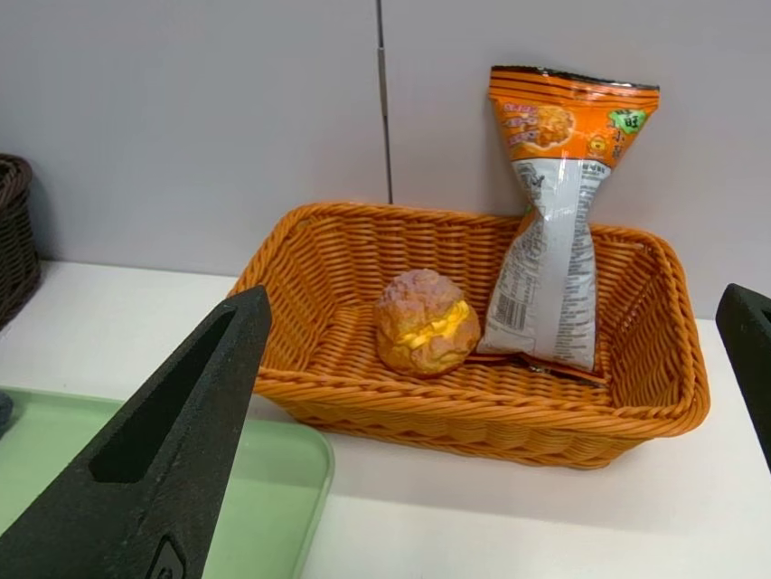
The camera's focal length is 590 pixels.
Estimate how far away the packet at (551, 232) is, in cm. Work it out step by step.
Real size ~ 18.7 cm
Edge pixels: (532, 357), (576, 75)
Size in pixels = sqrt((576 - 532)**2 + (357 - 75)**2) = 285 px
Distance = focal length * real size / size in pixels = 590 * 18.7 / 285 = 38.7 cm
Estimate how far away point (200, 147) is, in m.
0.46
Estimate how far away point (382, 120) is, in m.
0.42
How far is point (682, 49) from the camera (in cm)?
36.1
